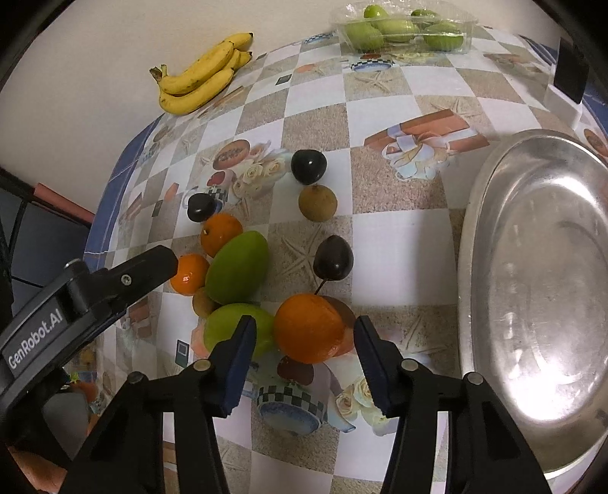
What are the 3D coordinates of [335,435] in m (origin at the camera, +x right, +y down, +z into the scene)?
(0.021, 0.111, 0.118)

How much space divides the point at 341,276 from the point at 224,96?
1.160ft

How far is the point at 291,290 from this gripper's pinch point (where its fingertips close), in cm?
3.5

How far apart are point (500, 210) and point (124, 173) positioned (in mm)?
671

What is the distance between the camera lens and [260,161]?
206 mm

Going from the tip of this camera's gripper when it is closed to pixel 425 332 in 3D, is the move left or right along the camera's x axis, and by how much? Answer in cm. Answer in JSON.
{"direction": "right", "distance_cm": 7.0}

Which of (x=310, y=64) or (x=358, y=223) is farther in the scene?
(x=310, y=64)

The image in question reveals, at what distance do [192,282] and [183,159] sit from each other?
0.693 ft

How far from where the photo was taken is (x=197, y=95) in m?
0.300

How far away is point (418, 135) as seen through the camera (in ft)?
0.483

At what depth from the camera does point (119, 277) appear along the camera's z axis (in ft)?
0.239

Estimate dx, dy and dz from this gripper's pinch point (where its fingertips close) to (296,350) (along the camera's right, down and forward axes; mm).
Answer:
(-5, 12, -9)

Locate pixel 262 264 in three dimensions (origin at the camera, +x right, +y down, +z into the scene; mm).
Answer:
(-27, 2, 156)

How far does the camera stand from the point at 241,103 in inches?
10.16

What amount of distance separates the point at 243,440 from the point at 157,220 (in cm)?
27.1

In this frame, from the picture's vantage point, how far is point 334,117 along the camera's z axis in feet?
0.603

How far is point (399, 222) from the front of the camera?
0.461 feet

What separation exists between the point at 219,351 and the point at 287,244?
0.102 metres

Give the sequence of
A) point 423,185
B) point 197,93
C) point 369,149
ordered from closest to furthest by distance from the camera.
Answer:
point 423,185, point 369,149, point 197,93

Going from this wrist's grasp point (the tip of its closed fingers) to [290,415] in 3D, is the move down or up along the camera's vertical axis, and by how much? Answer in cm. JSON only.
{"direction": "down", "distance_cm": 6.8}

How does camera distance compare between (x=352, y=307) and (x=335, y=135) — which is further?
(x=335, y=135)

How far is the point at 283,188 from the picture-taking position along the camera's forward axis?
186mm

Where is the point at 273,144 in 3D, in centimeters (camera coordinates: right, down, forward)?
(-2.9, -11.5, 20.7)

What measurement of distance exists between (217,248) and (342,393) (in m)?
0.133

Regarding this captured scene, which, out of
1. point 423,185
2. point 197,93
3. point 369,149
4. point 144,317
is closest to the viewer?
point 423,185

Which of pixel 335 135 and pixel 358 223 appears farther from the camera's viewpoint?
pixel 335 135

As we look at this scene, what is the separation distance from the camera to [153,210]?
275 mm
